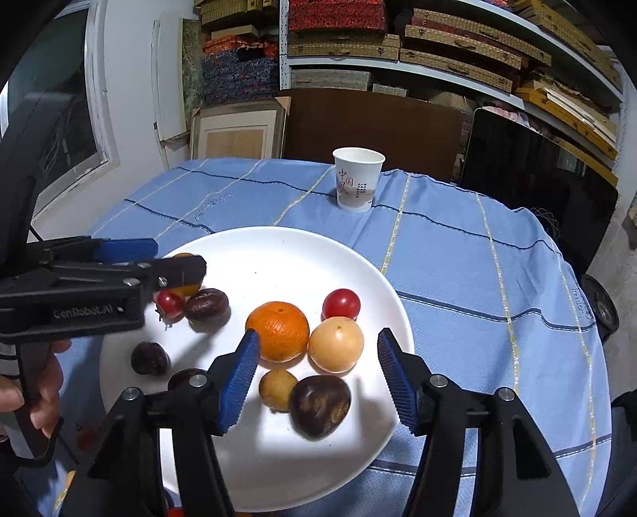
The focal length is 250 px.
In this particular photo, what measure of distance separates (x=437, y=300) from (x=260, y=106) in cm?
124.7

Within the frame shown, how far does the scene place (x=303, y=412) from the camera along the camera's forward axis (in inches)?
4.99

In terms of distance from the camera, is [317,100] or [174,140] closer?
[317,100]

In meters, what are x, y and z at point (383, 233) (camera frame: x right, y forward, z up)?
(0.085, 0.317, 0.051)

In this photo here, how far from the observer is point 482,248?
301mm

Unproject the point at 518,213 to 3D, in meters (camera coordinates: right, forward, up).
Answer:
(0.419, 0.382, 0.122)

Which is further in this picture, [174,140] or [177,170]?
[174,140]

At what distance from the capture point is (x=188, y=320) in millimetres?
202

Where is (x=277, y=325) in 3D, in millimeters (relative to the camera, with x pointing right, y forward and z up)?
(-28, 159, -36)

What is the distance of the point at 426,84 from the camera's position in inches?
32.21

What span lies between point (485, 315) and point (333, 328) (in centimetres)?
17.8

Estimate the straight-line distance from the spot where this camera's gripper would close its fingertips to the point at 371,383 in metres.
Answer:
0.06

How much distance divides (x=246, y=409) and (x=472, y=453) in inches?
6.77

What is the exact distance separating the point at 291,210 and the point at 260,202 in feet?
0.19

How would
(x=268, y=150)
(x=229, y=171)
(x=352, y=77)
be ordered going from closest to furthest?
(x=229, y=171) < (x=352, y=77) < (x=268, y=150)

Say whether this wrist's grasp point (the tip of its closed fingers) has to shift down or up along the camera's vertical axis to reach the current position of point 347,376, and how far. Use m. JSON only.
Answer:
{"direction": "down", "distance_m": 0.042}

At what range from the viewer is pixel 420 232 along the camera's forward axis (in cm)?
32.2

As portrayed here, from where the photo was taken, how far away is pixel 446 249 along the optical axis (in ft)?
0.97

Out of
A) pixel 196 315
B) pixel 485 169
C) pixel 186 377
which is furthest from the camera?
pixel 485 169

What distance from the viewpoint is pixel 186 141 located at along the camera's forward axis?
1236 millimetres

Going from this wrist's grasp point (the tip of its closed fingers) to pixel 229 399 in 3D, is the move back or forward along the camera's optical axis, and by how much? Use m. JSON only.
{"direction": "back", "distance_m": 0.057}

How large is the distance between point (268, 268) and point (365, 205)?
181mm

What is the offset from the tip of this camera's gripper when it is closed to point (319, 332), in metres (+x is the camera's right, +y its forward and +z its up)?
(-0.002, 0.035, -0.005)

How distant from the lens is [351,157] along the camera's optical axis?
0.33 meters

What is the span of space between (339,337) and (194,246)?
7.16 inches

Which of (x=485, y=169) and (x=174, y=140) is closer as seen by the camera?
(x=485, y=169)

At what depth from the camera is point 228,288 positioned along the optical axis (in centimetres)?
23.2
